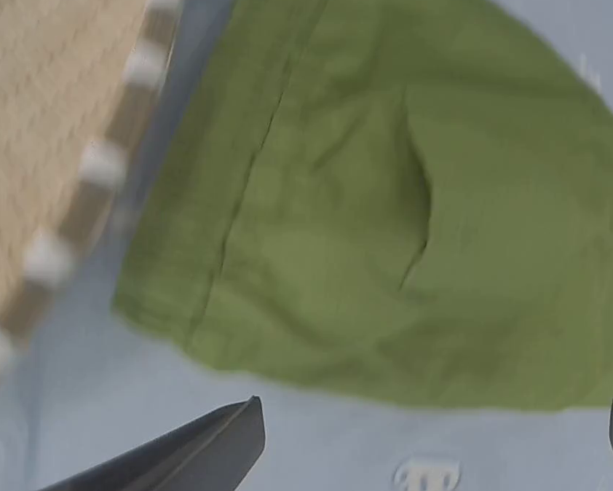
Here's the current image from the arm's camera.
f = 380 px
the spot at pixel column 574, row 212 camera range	8.1in
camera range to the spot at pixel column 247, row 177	5.6in
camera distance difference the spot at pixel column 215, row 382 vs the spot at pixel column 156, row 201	1.7in
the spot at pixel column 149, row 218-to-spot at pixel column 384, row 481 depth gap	2.6in
